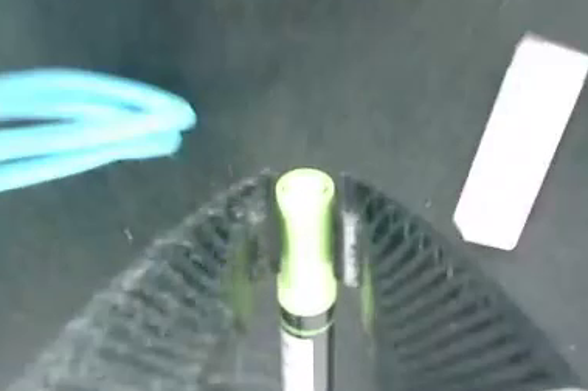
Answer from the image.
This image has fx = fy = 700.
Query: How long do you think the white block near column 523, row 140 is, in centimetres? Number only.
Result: 6.8
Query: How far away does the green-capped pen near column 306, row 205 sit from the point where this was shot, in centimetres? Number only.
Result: 12.2
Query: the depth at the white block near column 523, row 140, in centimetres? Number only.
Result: 22.0
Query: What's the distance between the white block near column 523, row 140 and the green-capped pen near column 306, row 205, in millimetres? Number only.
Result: 116
